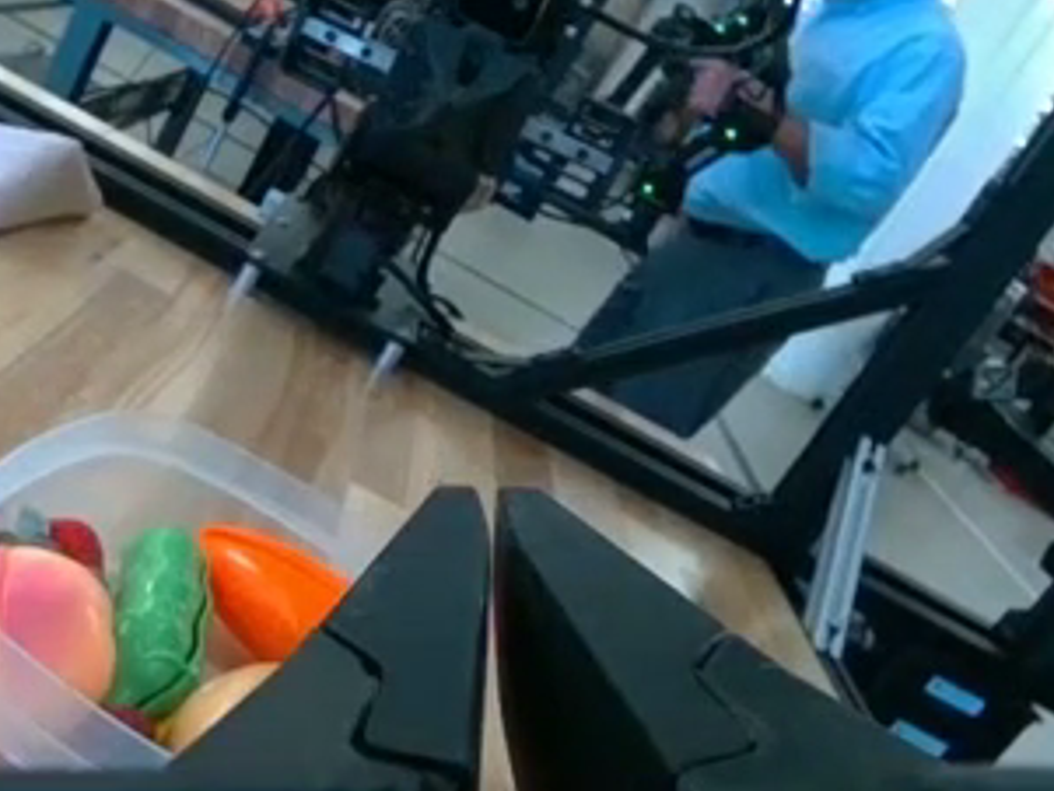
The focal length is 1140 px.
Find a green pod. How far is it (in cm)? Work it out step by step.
Pixel: (166, 568)
Edge pixels: (118, 621), (205, 627)
Span in the image = sqrt((205 - 118)**2 + (627 - 621)**2) = 87 px
Physical span ~ 2.6 cm
Depth = focal length * physical span / span in the image = 1140 * 2.6 / 87 = 34.1 cm
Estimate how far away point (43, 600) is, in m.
0.30
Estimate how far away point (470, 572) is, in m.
0.09
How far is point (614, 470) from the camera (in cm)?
79.7
